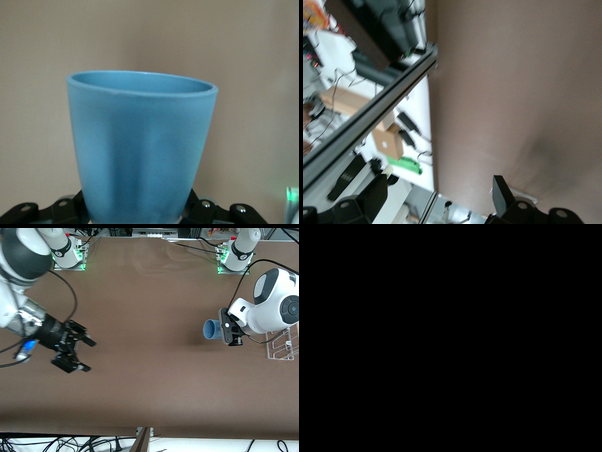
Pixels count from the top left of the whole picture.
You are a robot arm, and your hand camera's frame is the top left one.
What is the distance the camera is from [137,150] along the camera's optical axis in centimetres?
9.0

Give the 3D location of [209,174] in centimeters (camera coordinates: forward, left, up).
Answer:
(42.7, -14.0, -14.3)

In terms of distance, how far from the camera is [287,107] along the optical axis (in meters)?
0.48

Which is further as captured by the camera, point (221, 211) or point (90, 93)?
point (221, 211)

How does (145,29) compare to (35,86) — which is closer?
(35,86)

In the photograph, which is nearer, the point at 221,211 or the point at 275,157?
the point at 221,211

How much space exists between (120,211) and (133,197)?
13mm

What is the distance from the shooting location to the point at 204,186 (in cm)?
42.3

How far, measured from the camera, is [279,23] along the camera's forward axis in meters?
0.46

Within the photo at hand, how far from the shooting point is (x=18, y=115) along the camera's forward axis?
1.106 ft

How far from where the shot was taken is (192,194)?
131 millimetres

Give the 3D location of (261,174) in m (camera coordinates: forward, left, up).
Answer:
(0.460, -0.284, -0.155)

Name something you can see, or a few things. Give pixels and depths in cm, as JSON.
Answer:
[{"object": "cup", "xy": [140, 149], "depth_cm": 9.0}]

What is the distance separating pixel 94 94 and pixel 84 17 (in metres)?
0.35

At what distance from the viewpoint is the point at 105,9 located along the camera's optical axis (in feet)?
1.21

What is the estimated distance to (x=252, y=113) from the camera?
456 mm

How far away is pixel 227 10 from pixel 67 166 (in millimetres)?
498

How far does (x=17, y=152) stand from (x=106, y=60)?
0.24 m
